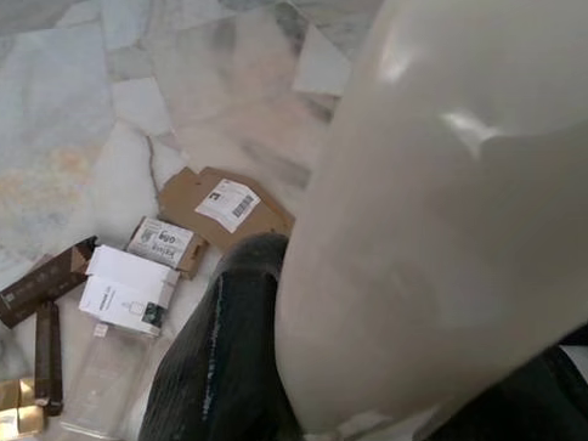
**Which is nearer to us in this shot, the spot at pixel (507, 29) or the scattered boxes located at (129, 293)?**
the spot at pixel (507, 29)

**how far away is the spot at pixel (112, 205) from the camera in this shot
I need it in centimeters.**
92.6 cm

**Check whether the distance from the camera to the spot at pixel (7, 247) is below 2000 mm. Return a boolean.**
true

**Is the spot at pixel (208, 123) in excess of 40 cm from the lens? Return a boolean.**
true

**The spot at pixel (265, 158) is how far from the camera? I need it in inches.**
40.0 in

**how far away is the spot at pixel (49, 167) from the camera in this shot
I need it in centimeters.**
96.4 cm

